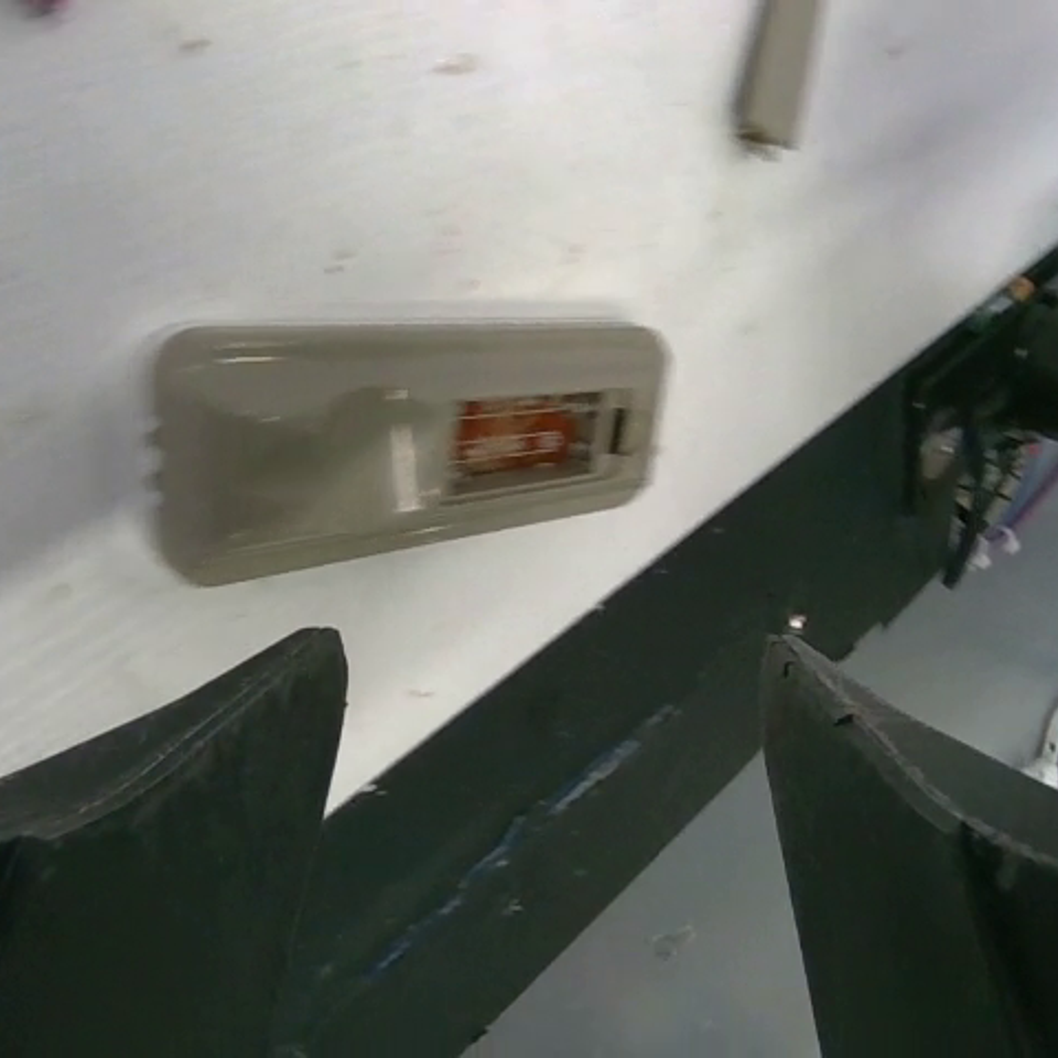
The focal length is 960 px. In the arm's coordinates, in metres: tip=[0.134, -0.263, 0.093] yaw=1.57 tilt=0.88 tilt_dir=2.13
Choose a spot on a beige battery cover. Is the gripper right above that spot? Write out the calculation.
Beige battery cover: pixel (358, 439)
Going straight down, the gripper lands at: (330, 523)
Error right in the image ≈ 0.007 m
Error up in the image ≈ 0.016 m
Image right, in the arm's axes = (cos(yaw), sin(yaw)) = (cos(1.57), sin(1.57)) = (0.001, 1.000)
Image up, in the arm's axes = (-sin(yaw), cos(yaw)) = (-1.000, 0.001)
Move = error right × image right + error up × image up = 0.007 × (0.001, 1.000) + 0.016 × (-1.000, 0.001) = (-0.016, 0.007) m
Goal = tip + move = (0.134, -0.263) + (-0.016, 0.007) = (0.118, -0.256) m
Distance to move = √((-0.016)² + 0.007²) = 0.017 m
Lined up (within 0.02 m)? 0.017 < 0.02, so yes
